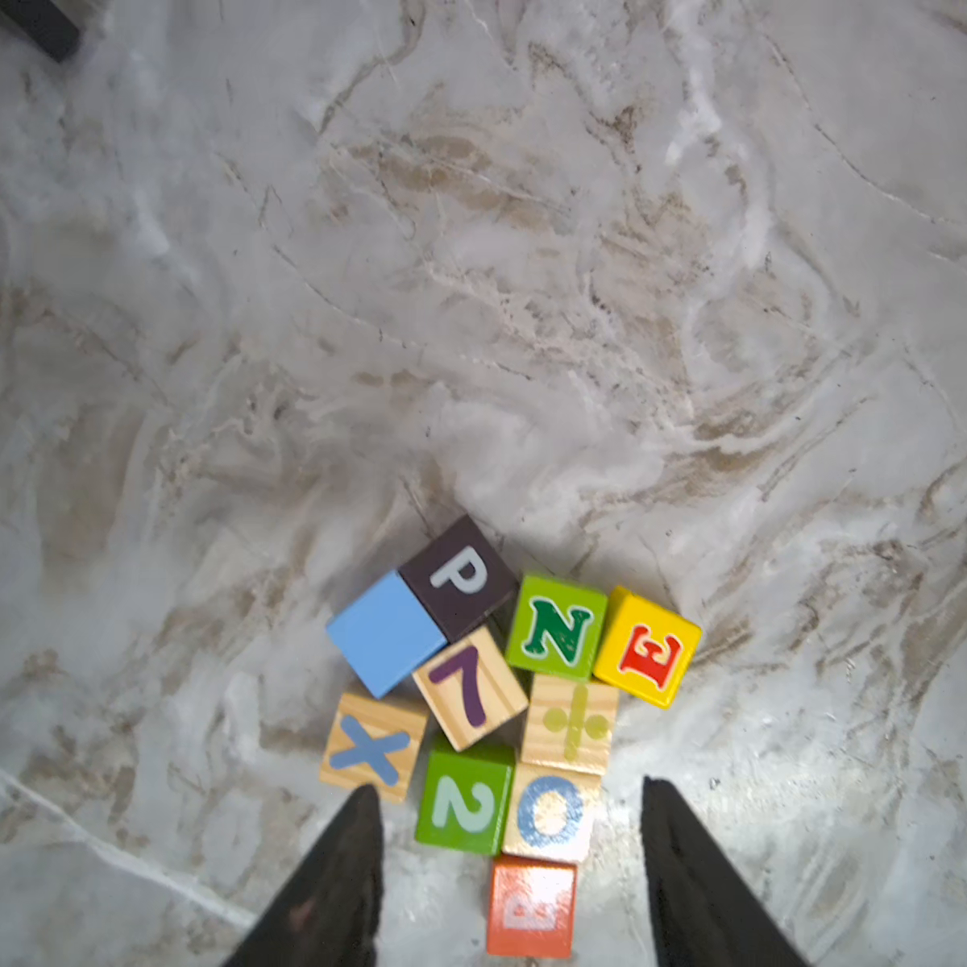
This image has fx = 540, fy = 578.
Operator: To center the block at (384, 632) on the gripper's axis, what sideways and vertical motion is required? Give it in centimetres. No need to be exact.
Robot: left by 4cm; down by 3cm
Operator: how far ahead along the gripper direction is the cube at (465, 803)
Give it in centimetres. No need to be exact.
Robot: 6cm
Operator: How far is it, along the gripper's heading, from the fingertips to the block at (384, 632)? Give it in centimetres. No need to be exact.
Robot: 8cm
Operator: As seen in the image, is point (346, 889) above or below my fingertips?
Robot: below
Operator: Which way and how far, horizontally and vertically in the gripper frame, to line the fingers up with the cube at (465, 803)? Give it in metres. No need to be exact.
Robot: left by 0.02m; down by 0.08m
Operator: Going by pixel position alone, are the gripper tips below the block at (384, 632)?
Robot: yes
